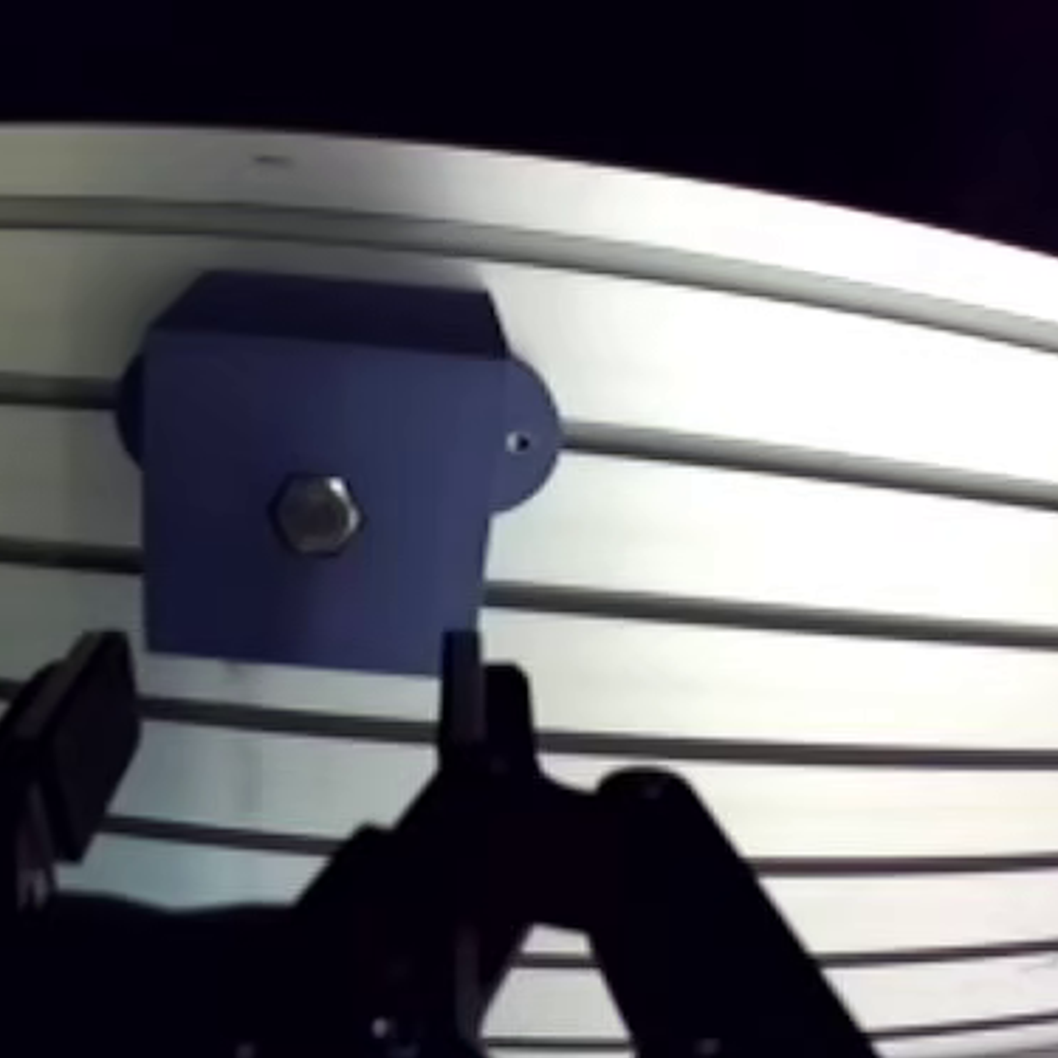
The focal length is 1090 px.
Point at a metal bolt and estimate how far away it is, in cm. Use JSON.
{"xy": [314, 506], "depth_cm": 22.2}
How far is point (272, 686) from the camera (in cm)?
32.4
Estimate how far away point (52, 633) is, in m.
0.313
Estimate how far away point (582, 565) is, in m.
0.311
